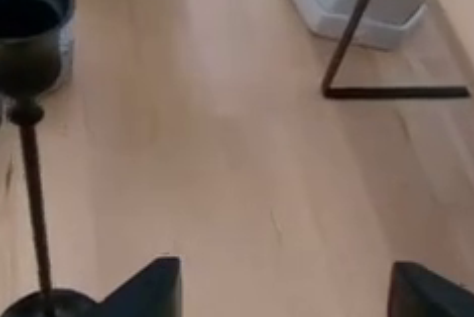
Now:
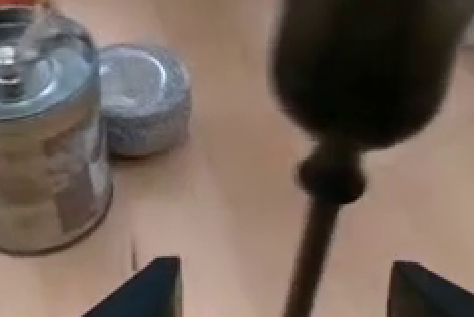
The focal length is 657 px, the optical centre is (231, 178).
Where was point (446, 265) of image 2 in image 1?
[248, 202]
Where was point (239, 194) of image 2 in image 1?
[101, 132]
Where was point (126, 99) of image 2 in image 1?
hidden
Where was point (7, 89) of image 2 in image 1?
out of view
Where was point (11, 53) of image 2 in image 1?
out of view
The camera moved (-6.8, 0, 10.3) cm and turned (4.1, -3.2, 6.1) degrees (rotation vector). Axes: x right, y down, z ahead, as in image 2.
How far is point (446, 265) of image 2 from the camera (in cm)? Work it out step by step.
Match in image 1: (248, 202)
Lens distortion: small
With the camera's turn undone = (248, 202) rotated by (-4.1, 3.2, -6.1) degrees = (290, 245)
Parallax in x = 290 - 446 = -156 px
Pixels from centre = 290 - 231 = 59 px
Depth = (focal length * move right - pixels from centre * move ahead) / parallax = (657 * (-6.8) - 59 * 10.3) / (-156) = (-4467.6 - 607.7) / (-156) = -5075.3 / (-156) = 32.5 cm
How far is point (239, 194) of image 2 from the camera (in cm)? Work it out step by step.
Match in image 1: (101, 132)
Lens distortion: small
With the camera's turn undone = (101, 132) rotated by (-4.1, 3.2, -6.1) degrees = (137, 191)
Parallax in x = 137 - 239 = -102 px
Pixels from centre = 137 - 231 = -94 px
Depth = (focal length * move right - pixels from centre * move ahead) / parallax = (657 * (-6.8) - (-94) * 10.3) / (-102) = (-4467.6 - (-968.2)) / (-102) = -3499.4 / (-102) = 34.3 cm
